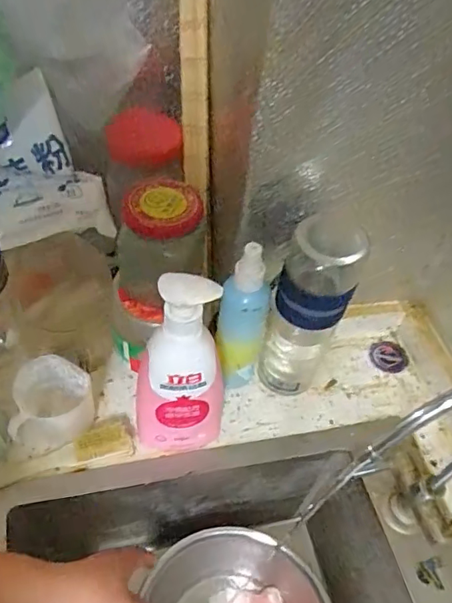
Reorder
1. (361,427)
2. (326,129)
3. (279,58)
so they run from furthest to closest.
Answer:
(361,427) → (326,129) → (279,58)

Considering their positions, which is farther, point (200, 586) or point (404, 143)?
point (200, 586)

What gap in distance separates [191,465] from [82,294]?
0.236 metres

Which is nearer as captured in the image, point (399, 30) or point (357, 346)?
point (399, 30)

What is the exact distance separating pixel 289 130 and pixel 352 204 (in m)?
0.117

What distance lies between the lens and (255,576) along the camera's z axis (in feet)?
1.948

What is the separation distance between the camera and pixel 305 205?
0.489m

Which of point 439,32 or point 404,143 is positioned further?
point 404,143

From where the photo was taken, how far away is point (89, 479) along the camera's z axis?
1.588 ft

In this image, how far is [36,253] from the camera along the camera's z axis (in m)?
0.561

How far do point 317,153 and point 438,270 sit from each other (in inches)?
9.02

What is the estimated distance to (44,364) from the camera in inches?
19.88

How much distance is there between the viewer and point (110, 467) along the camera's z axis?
49.2 centimetres

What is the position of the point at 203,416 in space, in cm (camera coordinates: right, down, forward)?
(-2.2, 10.9, 46.8)

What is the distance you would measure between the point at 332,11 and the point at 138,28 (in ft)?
0.885

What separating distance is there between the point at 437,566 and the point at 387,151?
373 mm

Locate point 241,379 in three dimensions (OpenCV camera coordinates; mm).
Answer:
(17, 90, 572)

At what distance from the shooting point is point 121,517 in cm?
52.6

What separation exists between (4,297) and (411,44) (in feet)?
1.427

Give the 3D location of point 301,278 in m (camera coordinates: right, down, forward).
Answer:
(0.066, -0.018, 0.473)

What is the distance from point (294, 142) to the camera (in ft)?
1.418

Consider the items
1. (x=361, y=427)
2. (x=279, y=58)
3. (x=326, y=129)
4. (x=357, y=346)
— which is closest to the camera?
(x=279, y=58)

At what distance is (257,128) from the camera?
0.416 metres
